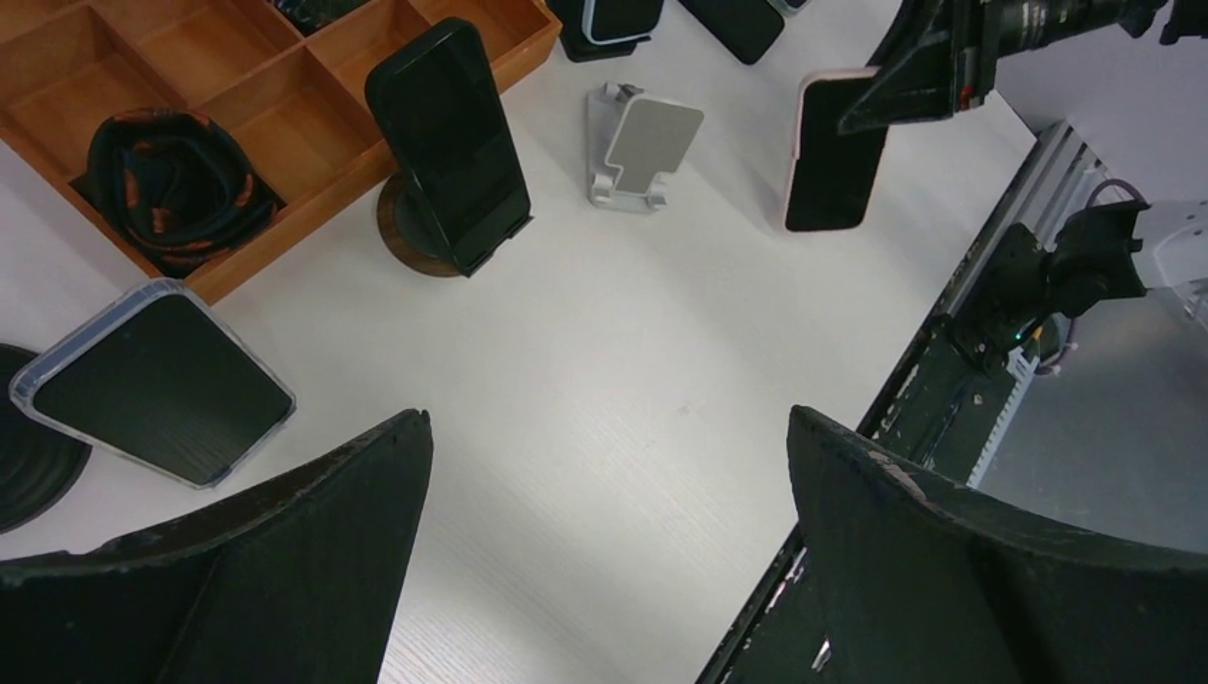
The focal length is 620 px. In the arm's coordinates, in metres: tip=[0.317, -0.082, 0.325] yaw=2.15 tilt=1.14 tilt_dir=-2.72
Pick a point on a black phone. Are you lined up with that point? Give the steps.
Black phone: pixel (429, 89)
Where the gripper would land, going straight down: (469, 468)
Gap right in the picture ≈ -0.046 m
Gap up in the picture ≈ 0.193 m
Picture right, in the arm's axes = (cos(yaw), sin(yaw)) = (cos(2.15), sin(2.15)) = (-0.547, 0.837)
Picture up, in the arm's axes = (-sin(yaw), cos(yaw)) = (-0.837, -0.547)
Move = gap right * picture right + gap up * picture up = -0.046 * (-0.547, 0.837) + 0.193 * (-0.837, -0.547) = (-0.136, -0.144) m
Goal = tip + move = (0.317, -0.082) + (-0.136, -0.144) = (0.181, -0.226) m
Length of the move = sqrt((-0.136)^2 + (-0.144)^2) = 0.198 m
Lined up (within 0.02 m)? 0.198 >= 0.02, so no
